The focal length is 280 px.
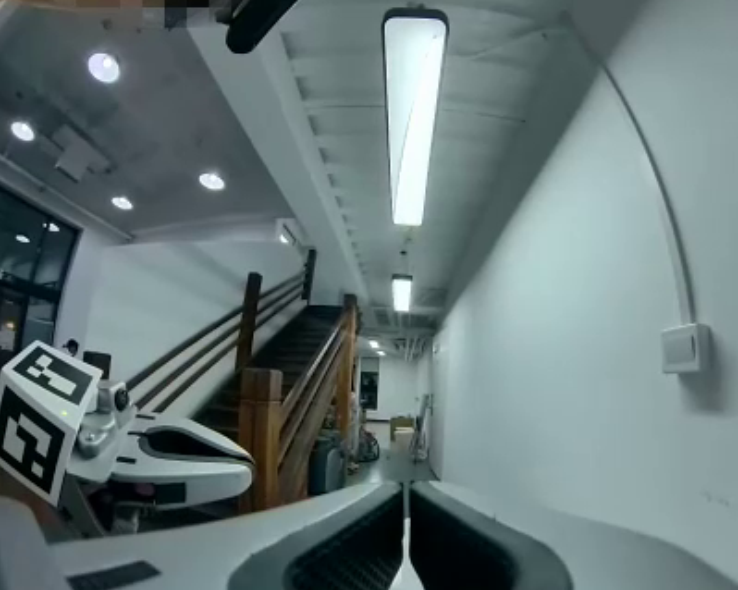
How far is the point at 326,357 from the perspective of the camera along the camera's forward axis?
2686 millimetres

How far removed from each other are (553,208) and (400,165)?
0.697 m

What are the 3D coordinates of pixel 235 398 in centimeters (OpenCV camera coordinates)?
(-154.1, 112.2, 291.6)

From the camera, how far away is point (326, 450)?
2.524 m

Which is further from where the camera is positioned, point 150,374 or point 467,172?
point 150,374

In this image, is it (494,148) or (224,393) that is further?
(224,393)

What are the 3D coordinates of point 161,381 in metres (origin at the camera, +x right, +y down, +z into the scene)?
(-1.953, 0.725, 2.251)

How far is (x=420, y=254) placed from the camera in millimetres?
2920

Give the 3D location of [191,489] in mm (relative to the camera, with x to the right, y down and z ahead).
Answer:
(-130, 129, 152)

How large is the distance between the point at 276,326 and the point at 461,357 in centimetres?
344.4

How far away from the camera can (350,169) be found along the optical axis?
186.3 cm

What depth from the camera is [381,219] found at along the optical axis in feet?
7.870

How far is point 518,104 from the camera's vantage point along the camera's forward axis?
1191 mm

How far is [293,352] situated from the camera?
4.028 meters

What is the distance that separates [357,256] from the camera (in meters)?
3.095

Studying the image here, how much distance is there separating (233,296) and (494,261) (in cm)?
324.8

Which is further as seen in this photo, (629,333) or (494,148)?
(494,148)

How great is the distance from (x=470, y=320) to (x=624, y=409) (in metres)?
1.823

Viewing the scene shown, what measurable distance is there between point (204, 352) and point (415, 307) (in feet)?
9.247

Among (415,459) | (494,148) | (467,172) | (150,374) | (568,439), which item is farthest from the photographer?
(415,459)

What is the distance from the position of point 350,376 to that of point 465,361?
5.563 ft

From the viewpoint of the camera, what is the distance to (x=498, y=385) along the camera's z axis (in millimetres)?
1418

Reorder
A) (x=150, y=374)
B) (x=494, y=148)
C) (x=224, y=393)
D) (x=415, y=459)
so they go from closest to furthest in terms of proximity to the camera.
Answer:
(x=494, y=148) → (x=150, y=374) → (x=224, y=393) → (x=415, y=459)
